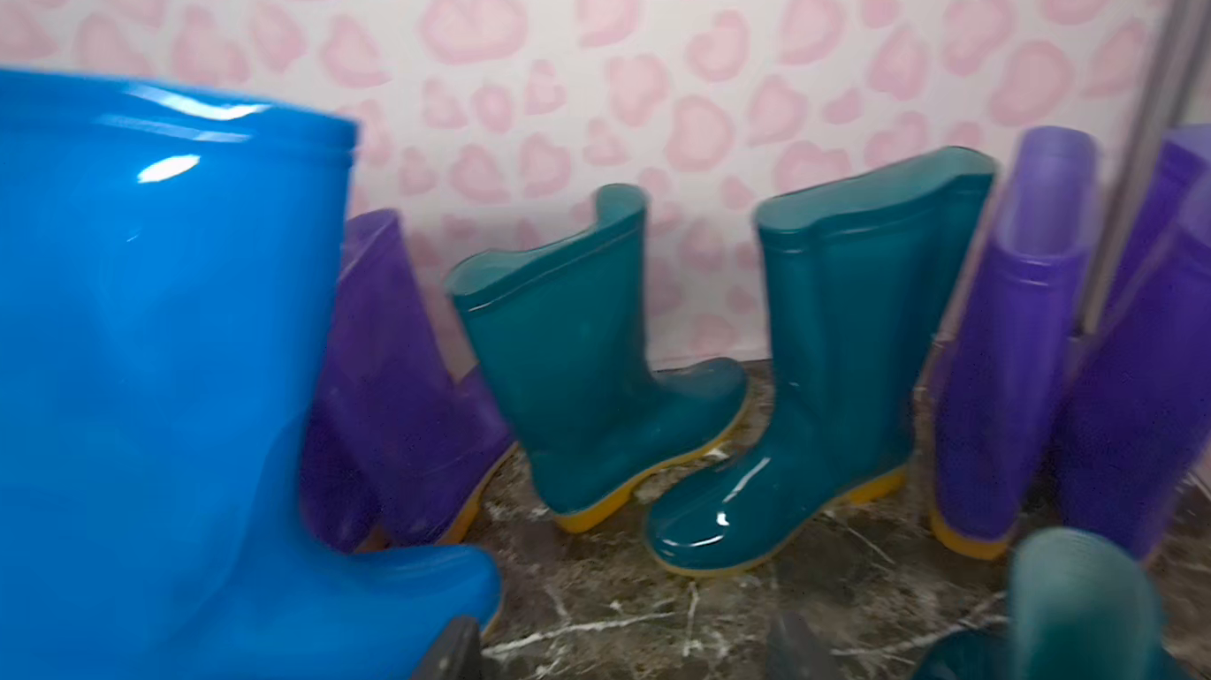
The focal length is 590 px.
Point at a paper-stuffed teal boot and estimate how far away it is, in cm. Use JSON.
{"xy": [863, 242], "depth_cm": 36.2}
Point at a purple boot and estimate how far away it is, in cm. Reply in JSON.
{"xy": [426, 436], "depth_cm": 50.5}
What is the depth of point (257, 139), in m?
0.219
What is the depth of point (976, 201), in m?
0.377
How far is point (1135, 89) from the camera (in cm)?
54.0
